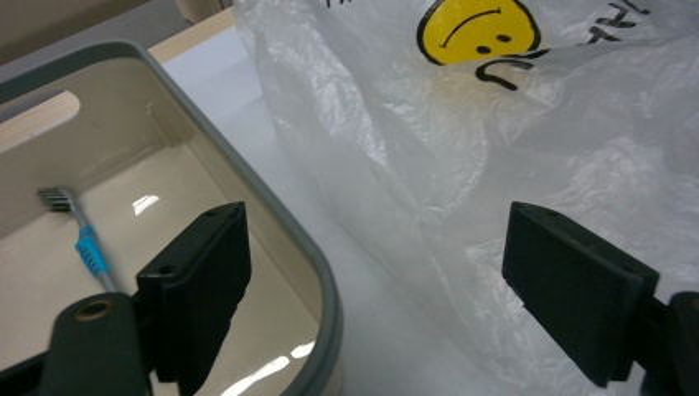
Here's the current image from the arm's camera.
Report the depth value at point (375, 165). Give it in inches.
10.2 inches
What distance is point (450, 215) from the camera at? Give it in inches.
9.0 inches
am i right that point (510, 347) is further from camera than point (647, 198)
nope
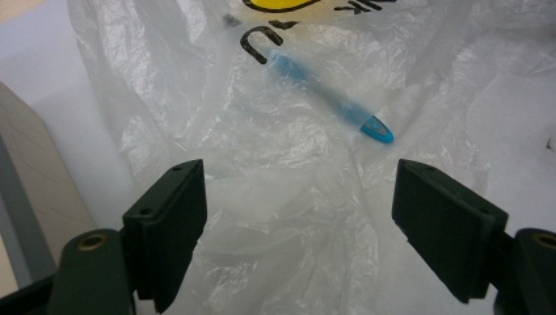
Report the depth value at point (264, 204). Give it in inches.
7.6 inches
What distance is point (32, 197) from the camera at? Give it in inches.
5.3 inches
am i right that point (429, 28) is further from camera than point (126, 139)
yep
